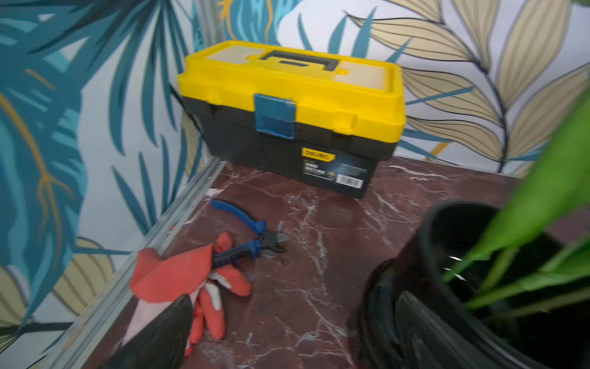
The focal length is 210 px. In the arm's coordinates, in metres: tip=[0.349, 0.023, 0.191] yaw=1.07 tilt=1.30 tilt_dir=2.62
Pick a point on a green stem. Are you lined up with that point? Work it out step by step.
Green stem: pixel (507, 255)
Spot straight below the gripper: below the image
Offset right in the image ≈ 0.129 m
Offset up in the image ≈ 0.029 m
Image right, in the arm's axes = (cos(yaw), sin(yaw)) = (cos(1.07), sin(1.07)) = (0.480, 0.877)
Image up, in the arm's axes = (-sin(yaw), cos(yaw)) = (-0.877, 0.480)
Move = offset right * image right + offset up * image up = 0.129 * (0.480, 0.877) + 0.029 * (-0.877, 0.480) = (0.036, 0.127) m
Target = tip + move = (0.349, 0.023) + (0.036, 0.127) = (0.385, 0.150) m
Distance to move = sqrt(0.036^2 + 0.127^2) = 0.132 m
Lined up (within 0.02 m)? 0.132 >= 0.02, so no
